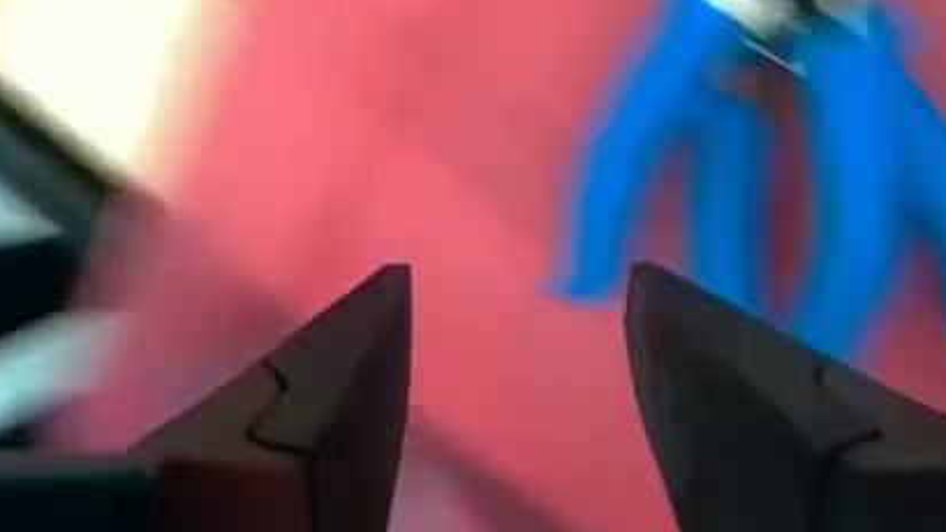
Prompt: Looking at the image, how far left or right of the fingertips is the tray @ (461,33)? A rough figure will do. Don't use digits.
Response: One centimetre to the left

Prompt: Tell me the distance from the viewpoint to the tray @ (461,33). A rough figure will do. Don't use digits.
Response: Nineteen centimetres

